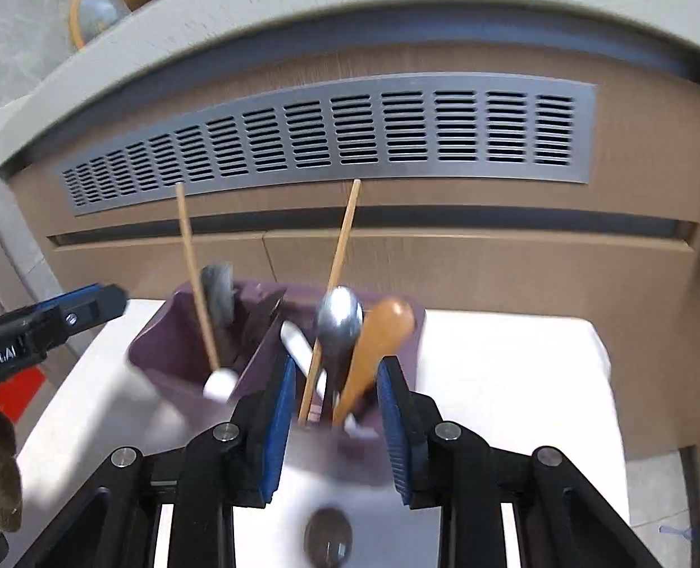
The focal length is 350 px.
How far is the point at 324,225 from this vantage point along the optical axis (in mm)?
310

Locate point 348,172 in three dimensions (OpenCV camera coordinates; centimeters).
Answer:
(-0.1, -8.8, 26.5)

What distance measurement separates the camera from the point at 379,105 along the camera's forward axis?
0.23 m

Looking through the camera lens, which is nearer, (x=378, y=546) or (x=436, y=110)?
(x=378, y=546)

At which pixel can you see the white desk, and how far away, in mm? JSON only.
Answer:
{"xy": [506, 374], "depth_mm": 267}

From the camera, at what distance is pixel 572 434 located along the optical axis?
0.21 meters

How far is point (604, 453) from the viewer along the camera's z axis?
188 mm

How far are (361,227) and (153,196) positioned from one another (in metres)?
0.23

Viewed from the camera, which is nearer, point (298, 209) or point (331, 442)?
point (331, 442)

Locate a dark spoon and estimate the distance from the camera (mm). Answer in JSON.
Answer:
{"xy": [328, 541], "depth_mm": 185}

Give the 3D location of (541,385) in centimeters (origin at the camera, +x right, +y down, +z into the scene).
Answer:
(16.2, 8.6, 25.0)

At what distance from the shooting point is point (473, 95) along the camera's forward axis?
20.5cm

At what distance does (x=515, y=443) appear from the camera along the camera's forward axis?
21.8cm

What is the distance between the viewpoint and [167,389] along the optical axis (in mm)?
194

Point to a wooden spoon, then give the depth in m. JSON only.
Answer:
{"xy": [377, 345], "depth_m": 0.192}

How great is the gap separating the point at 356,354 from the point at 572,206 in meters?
0.21

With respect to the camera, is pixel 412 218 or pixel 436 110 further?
pixel 412 218

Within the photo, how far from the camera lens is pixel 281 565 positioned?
6.76 inches

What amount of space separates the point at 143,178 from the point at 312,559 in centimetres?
37.8

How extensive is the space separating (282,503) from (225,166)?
28.3cm

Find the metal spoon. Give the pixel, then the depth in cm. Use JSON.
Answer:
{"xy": [339, 329], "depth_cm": 20.2}
